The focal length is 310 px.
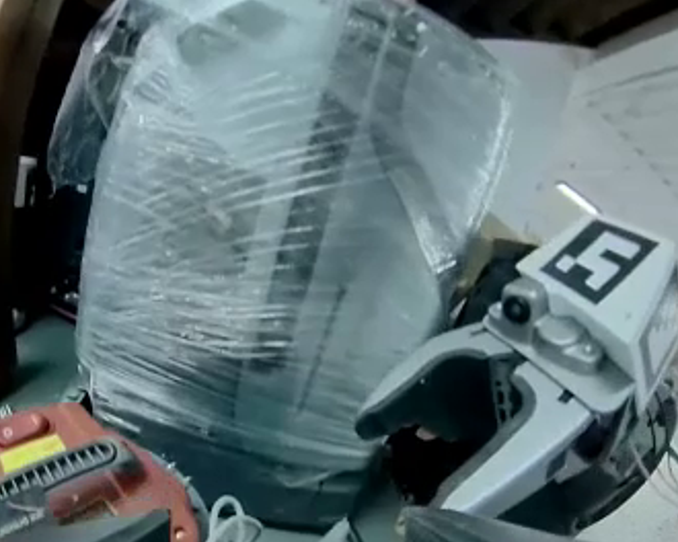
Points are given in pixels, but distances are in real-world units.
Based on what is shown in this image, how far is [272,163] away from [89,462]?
0.399m

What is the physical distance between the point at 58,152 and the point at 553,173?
4.542 m

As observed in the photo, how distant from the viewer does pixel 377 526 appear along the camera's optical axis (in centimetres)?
65.6

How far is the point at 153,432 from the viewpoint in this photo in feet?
1.488

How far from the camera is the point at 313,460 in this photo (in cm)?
51.4

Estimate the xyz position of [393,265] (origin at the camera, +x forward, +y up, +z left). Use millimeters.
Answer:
(479, 9, -81)

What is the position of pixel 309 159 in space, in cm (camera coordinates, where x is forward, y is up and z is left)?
(42.5, 15.1, 3.7)

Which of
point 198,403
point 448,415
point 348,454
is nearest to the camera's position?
point 448,415

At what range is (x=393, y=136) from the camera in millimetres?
448

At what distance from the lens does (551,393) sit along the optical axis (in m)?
0.142

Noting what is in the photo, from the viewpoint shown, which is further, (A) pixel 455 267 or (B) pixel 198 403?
(A) pixel 455 267

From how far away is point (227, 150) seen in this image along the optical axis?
1.335 ft

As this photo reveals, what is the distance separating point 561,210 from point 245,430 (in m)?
4.573

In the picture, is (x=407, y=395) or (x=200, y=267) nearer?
(x=407, y=395)

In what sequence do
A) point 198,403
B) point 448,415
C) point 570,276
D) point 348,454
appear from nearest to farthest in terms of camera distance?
1. point 570,276
2. point 448,415
3. point 198,403
4. point 348,454

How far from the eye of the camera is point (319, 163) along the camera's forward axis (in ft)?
1.407

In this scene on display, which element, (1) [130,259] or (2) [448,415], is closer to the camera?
(2) [448,415]

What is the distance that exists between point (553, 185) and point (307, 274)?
14.245ft

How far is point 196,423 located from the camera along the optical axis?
18.04 inches

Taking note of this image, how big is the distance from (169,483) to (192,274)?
296 mm

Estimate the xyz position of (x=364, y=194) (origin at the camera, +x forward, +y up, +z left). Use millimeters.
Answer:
(450, 108, -36)

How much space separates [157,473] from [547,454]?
29.7cm

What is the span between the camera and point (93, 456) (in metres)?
0.165
